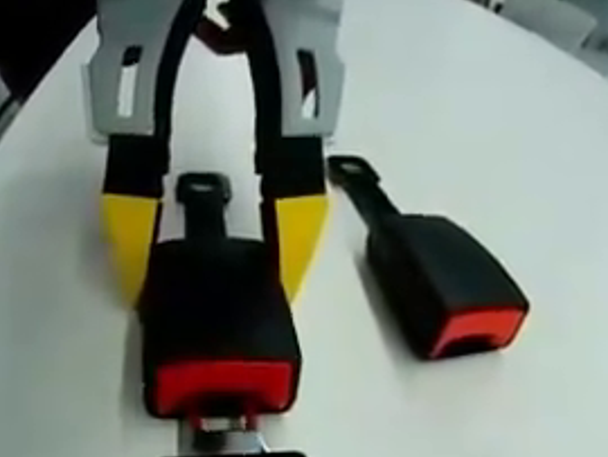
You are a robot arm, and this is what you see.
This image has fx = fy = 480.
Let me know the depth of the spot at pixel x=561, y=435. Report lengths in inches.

6.9 inches

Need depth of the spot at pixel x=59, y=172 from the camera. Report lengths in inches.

10.5 inches

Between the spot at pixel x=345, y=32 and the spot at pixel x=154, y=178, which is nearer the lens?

The spot at pixel x=154, y=178

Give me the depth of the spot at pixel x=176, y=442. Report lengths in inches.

5.7 inches

